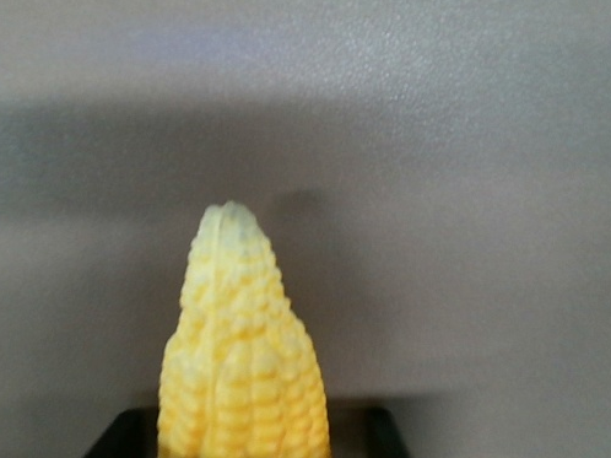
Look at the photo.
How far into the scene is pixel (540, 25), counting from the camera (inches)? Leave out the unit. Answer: 4.8
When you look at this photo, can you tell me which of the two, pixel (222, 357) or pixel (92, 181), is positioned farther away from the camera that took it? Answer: pixel (92, 181)
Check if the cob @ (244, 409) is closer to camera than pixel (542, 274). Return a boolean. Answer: True
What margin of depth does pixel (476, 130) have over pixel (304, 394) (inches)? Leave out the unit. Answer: 0.8
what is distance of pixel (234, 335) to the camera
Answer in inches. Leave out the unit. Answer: 4.0
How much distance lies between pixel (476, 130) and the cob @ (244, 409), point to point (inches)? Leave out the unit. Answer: 3.6
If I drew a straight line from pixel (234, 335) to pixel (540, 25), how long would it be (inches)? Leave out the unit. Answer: 4.2
